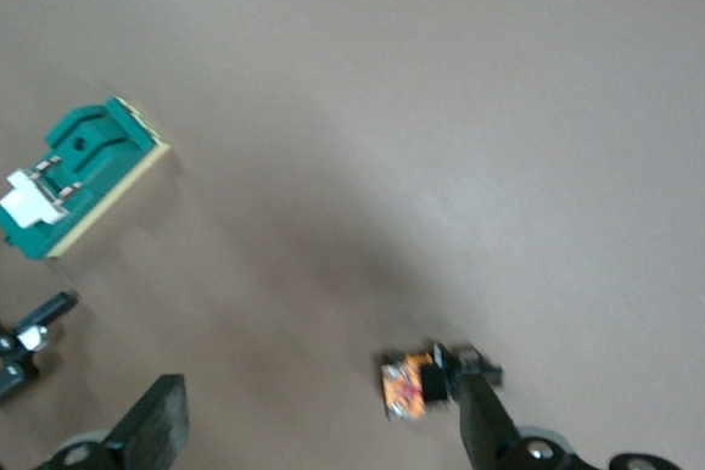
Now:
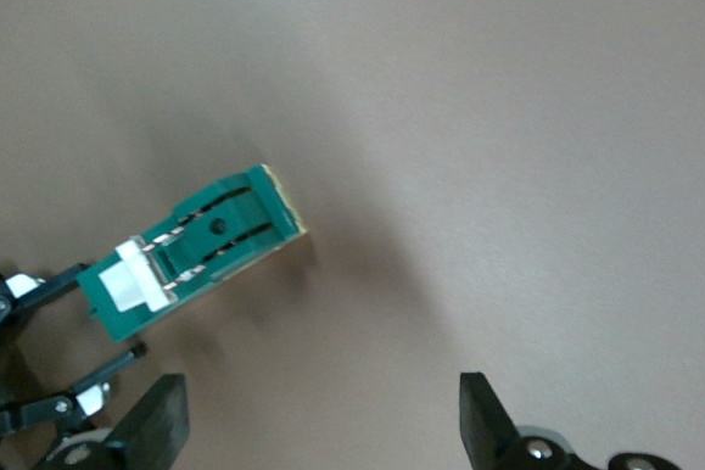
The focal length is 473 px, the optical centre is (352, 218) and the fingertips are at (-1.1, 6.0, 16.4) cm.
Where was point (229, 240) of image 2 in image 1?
[89, 152]
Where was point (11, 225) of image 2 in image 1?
out of view
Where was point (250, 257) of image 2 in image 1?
[111, 164]
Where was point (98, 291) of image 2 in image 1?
[5, 219]
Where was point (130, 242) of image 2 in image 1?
[19, 173]
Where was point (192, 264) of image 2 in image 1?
[72, 181]
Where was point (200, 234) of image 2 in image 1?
[68, 153]
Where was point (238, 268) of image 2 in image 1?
[110, 180]
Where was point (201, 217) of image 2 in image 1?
[66, 140]
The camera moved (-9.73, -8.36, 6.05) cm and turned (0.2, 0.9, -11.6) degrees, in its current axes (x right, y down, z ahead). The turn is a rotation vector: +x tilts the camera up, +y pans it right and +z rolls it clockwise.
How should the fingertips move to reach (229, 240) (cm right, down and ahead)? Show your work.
Match in image 1: (89, 152)
Lens distortion: small
Without the rotation = (89, 152) rotated by (-0.2, -0.9, 11.6) degrees = (98, 100)
Shift in y = 100 - 240 = -140 px
Pixels from centre = 100 - 218 = -118 px
Depth = (focal length * move down - pixels from centre * move ahead) / shift = (473 * (-8.36) - (-118) * 6.05) / (-140) = (-3954.28 - (-713.9)) / (-140) = -3240.38 / (-140) = 23.1 cm
Right of the camera = (x - centre x) * depth / focal length = (229 - 352) * 23.1 / 473 = -6.0 cm
Down from the camera = (y - centre y) * depth / focal length = (240 - 218) * 23.1 / 473 = 1.1 cm
Offset = (right, down, depth) - fingertips = (-6.0, 1.1, 23.1) - (-1.1, 6.0, 16.4) = (-4.9, -4.9, 6.7) cm
Would the fingertips close on that exact spot? no
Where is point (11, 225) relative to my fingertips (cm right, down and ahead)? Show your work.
Match in image 1: out of view, so can't triangulate
Depth ≈ 28.9 cm
Right of the camera ≈ -21.1 cm
Down from the camera ≈ 0.5 cm
Offset = (right, down, depth) - fingertips = (-21.1, 0.5, 28.9) - (-1.1, 6.0, 16.4) = (-20.0, -5.5, 12.5) cm
Would the fingertips close on that exact spot? no
